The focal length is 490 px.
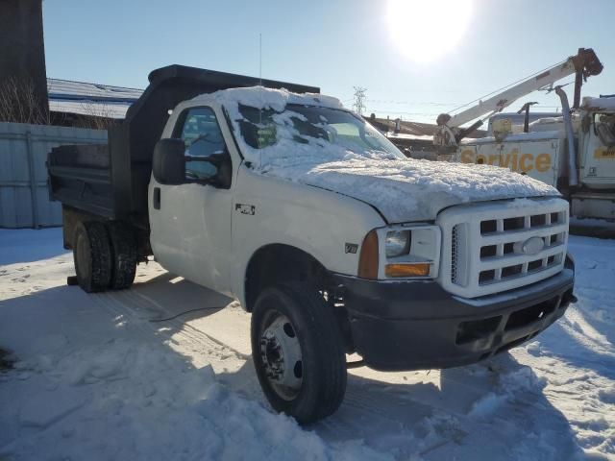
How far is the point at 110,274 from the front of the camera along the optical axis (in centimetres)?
533

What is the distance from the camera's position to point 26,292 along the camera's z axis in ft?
18.5

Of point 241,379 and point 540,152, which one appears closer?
point 241,379

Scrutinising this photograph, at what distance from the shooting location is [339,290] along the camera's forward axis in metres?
2.61

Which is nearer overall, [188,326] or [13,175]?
[188,326]

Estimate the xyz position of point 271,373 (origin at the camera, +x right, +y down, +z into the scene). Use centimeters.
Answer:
(-22, 87, 298)

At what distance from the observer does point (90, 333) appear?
167 inches

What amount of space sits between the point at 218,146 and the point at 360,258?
1835mm

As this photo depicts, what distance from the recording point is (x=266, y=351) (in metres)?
3.01

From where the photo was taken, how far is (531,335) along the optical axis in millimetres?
3010

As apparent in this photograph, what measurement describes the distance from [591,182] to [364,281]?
385 inches

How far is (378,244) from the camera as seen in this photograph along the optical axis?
2465mm

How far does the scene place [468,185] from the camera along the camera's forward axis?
275 centimetres

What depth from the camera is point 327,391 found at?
104 inches

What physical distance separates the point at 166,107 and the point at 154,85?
0.24m

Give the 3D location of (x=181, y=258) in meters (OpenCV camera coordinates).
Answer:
(-1.09, 0.24, 4.23)

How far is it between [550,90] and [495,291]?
37.9 ft

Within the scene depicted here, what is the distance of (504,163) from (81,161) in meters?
9.59

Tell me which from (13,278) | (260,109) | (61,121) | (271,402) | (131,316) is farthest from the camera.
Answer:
(61,121)

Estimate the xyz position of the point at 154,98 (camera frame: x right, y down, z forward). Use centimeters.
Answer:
(-157, -135, 502)

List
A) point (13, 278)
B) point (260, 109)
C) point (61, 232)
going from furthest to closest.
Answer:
point (61, 232) > point (13, 278) > point (260, 109)

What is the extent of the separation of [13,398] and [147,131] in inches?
109

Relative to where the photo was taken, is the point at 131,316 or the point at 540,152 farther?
the point at 540,152
